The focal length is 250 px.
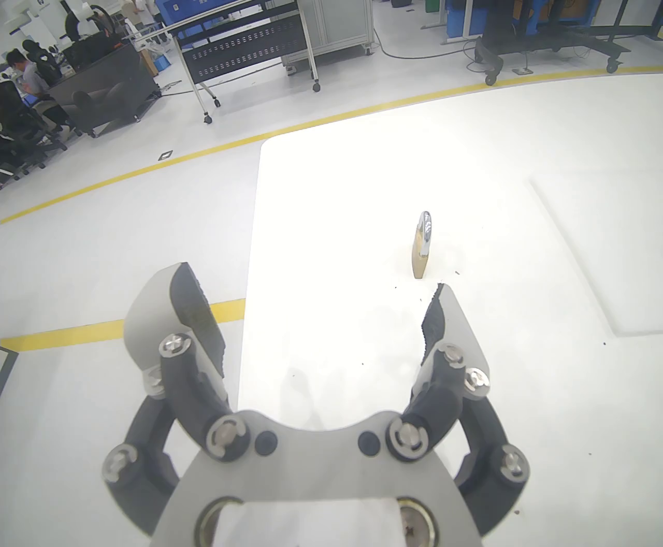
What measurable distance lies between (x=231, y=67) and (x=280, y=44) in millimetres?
492

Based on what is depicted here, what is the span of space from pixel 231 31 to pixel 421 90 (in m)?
1.72

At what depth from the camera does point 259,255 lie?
1.056 ft

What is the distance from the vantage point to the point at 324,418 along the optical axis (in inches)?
8.26

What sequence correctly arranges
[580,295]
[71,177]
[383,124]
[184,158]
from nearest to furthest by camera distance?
[580,295], [383,124], [184,158], [71,177]

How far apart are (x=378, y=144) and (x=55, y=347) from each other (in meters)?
2.00

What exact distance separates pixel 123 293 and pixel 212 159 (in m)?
1.29

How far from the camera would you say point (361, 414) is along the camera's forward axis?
207 millimetres

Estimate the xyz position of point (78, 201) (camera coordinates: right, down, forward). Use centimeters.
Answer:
(-235.5, -70.2, 225.5)

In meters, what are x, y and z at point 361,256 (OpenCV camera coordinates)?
(0.047, -0.021, 0.291)

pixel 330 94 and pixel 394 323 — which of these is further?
pixel 330 94

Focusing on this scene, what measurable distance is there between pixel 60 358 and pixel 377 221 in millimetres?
1895

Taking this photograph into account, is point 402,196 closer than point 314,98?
Yes

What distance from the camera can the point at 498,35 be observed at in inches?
63.35

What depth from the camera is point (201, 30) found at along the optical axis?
2.03 m

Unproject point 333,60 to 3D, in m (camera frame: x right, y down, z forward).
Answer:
(0.132, -2.414, 2.703)

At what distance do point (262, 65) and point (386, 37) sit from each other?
1612 mm

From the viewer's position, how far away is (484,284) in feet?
0.80

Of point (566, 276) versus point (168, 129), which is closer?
point (566, 276)

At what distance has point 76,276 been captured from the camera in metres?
1.63

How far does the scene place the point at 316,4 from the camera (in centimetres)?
225.3

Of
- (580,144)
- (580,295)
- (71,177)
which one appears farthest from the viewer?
(71,177)

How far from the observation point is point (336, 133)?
1.440 feet
